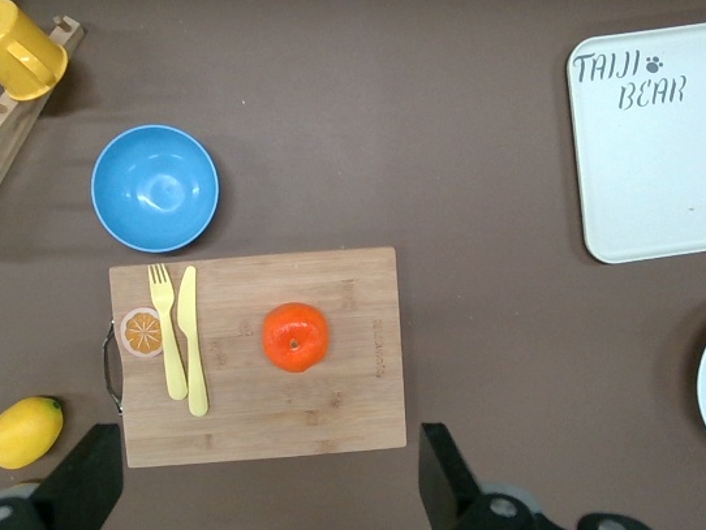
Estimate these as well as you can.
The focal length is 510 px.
**Question:** From the wrist camera, does the wooden cutting board at (341, 406) show up left or right of the gripper?
**Answer:** right

**Question:** How much further along its pointing direction must the tool tip go to reach the level of the wooden cutting board at (341, 406), in cm? Just the number.
**Answer:** 41.1

**Question:** Along the approach axis only, how far from the fingertips to the orange at (295, 328), in cm? Just the number.
**Answer:** 35.7

